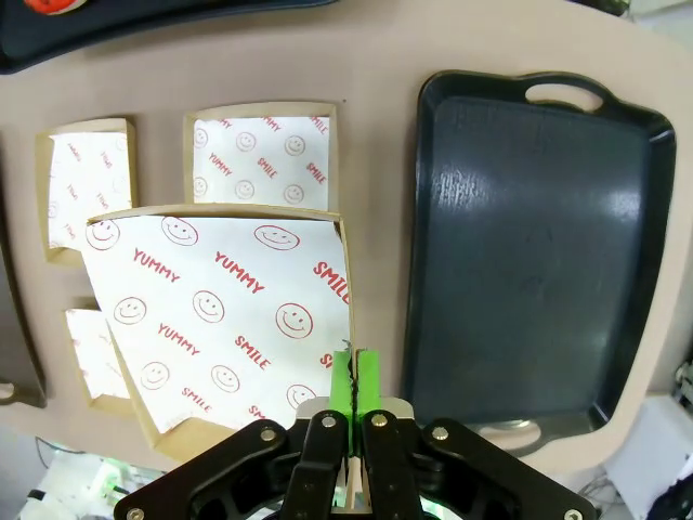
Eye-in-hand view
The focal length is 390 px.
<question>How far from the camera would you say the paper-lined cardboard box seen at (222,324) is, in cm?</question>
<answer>16.1cm</answer>
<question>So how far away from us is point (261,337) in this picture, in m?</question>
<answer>0.161m</answer>
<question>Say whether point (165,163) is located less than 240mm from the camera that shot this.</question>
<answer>no</answer>
